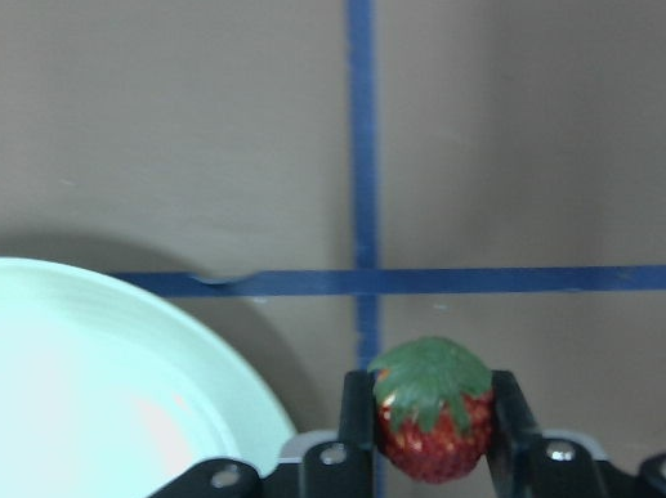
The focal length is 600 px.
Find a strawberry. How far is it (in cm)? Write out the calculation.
Pixel: (433, 385)
Edges: (425, 337), (442, 481)
Apparent span = sqrt((442 - 425)^2 + (481 - 337)^2) = 145 px
Actual span: about 3.3 cm
Distance from the camera = focal length * actual span / apparent span = 600 * 3.3 / 145 = 13.7 cm
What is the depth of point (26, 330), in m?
0.210
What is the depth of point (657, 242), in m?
0.231
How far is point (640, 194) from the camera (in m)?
0.226
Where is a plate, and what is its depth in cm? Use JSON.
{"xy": [101, 391], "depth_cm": 21.9}
